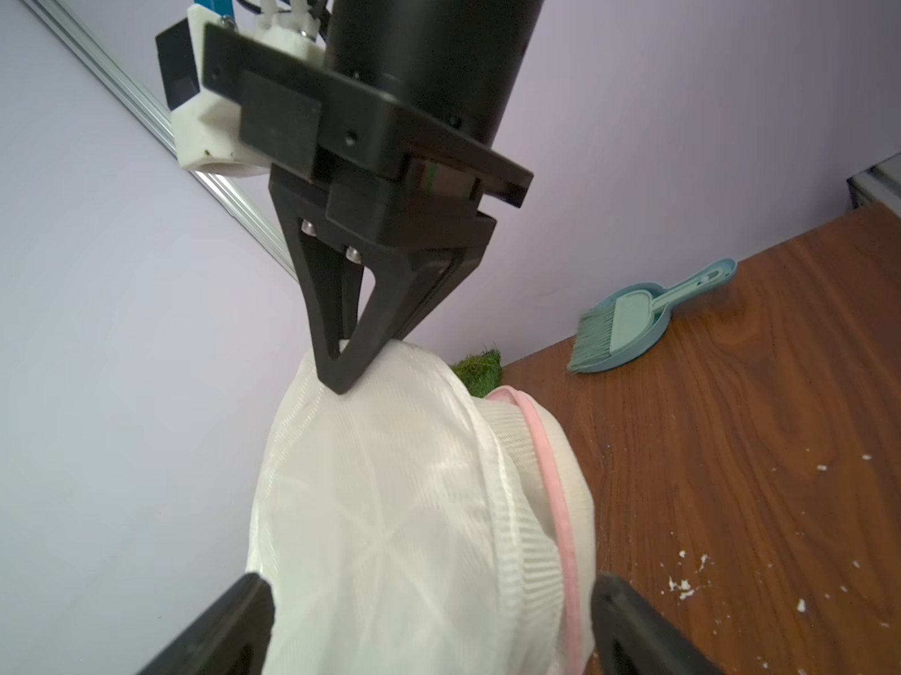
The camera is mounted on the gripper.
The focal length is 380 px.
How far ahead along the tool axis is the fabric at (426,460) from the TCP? ~3.9cm
